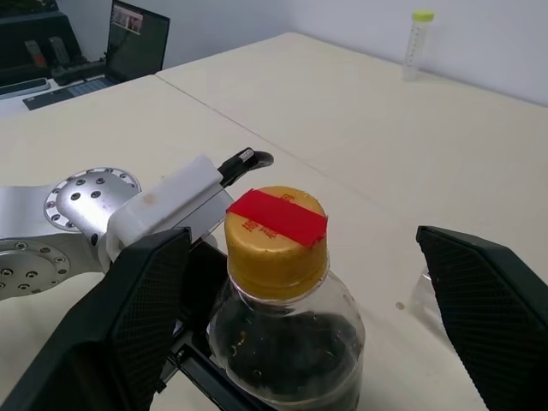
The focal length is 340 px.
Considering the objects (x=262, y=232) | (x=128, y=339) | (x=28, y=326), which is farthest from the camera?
(x=28, y=326)

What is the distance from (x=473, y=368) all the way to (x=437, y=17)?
0.661 meters

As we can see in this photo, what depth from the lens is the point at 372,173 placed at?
406 millimetres

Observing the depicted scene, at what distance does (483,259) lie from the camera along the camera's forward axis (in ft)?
0.239

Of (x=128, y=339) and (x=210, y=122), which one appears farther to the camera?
(x=210, y=122)

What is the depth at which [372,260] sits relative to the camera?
311 mm

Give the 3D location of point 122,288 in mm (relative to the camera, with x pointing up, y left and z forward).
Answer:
(-16, 28, 65)

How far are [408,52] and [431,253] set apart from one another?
61.0cm

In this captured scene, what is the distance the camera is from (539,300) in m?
0.062

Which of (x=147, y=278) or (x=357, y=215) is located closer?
(x=147, y=278)

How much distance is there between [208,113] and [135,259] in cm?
49.3

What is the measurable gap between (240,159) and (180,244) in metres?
0.098

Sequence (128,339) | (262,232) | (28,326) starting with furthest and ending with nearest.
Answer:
(28,326), (262,232), (128,339)

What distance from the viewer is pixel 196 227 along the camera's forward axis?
0.439ft

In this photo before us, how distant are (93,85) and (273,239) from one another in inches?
43.01

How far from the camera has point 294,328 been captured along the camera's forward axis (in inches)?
4.26

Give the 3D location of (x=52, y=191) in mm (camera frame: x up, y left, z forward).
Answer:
(8, 131, 202)

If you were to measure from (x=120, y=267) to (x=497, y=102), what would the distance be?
2.077 ft

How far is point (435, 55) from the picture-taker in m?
0.607

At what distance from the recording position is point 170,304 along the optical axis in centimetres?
8.3

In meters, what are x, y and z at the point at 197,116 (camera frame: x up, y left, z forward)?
(0.137, 0.113, 0.527)

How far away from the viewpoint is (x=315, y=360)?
0.112 metres
